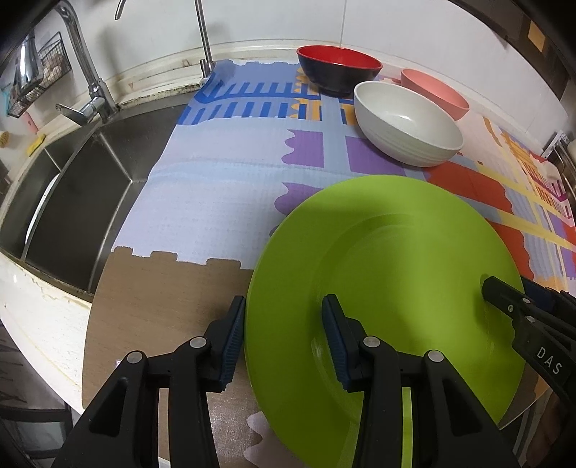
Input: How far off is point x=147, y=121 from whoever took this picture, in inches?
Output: 12.1
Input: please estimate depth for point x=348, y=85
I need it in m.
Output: 0.219
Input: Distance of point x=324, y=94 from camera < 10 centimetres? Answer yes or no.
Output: no
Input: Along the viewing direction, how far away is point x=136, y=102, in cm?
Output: 31.1
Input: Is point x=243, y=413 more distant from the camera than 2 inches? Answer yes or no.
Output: yes
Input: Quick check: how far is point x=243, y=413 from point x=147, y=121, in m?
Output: 0.456
